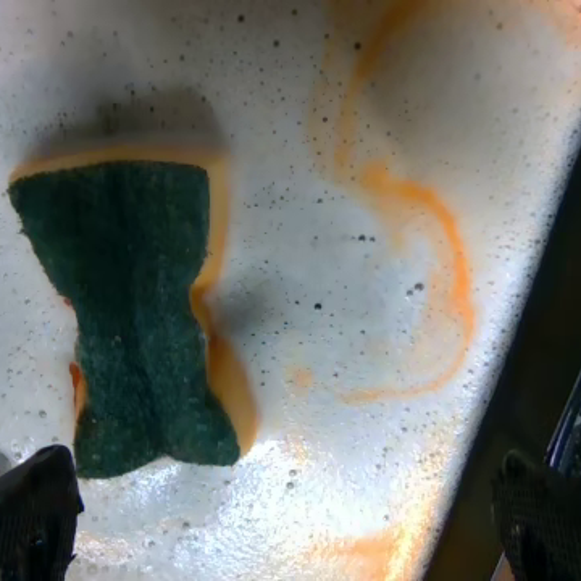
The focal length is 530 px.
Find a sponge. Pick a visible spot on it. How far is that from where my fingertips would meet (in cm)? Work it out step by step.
Where the fingertips would meet: at (281, 477), depth ≈ 9.5 cm
Sponge: at (112, 207), depth ≈ 12.2 cm
Ahead = object depth − fingertip depth = 12.2 − 9.5 = 2.7 cm
Right of the fingertips ≈ -3.9 cm
Down from the fingertips ≈ -5.3 cm
Total distance = √(ahead² + right² + down²) = √(2.7² + (-3.9)² + (-5.3)²) = 7.1 cm
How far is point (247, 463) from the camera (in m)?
0.184
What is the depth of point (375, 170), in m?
0.158
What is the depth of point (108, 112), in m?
0.145
